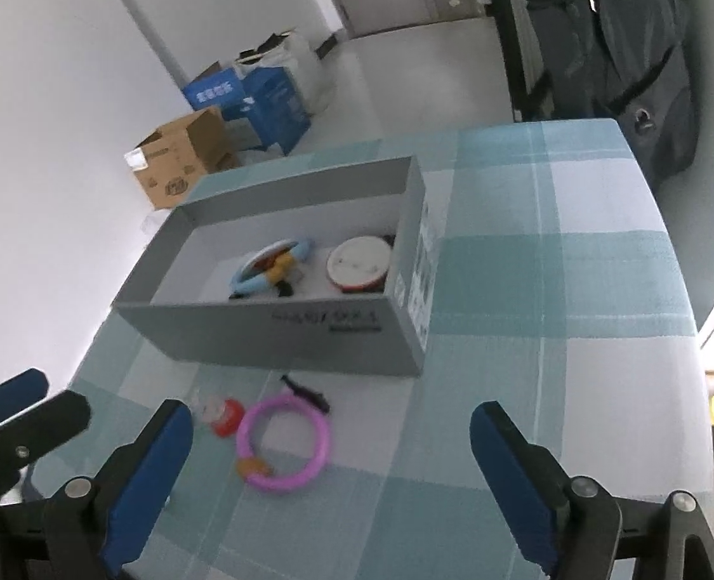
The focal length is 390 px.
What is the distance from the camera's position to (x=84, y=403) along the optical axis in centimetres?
12.8

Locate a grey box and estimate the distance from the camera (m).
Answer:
[272,331], 0.181 m

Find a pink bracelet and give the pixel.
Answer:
(287, 441)

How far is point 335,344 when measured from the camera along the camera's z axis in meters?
0.177

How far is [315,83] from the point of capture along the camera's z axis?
4.723 feet

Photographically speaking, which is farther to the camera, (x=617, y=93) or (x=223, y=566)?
(x=617, y=93)

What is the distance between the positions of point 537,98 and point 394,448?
3.793ft

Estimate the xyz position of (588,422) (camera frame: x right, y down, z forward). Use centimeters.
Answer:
(10.1, 5.6, 14.1)

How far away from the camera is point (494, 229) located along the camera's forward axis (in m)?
0.230

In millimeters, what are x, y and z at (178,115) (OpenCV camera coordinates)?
(-607, -609, 1151)

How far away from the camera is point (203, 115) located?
36.25 inches

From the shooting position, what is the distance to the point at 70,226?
85.5cm

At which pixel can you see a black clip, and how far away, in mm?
(306, 396), 185 mm

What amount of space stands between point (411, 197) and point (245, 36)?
175.6cm

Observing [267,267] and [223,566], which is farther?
[267,267]

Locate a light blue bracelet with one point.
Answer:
(272, 264)

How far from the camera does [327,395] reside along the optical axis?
0.646ft

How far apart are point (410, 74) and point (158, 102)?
101.3 cm

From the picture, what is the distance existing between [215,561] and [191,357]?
0.434ft

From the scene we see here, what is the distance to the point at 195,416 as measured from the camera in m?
0.214

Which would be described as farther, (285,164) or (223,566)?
(285,164)
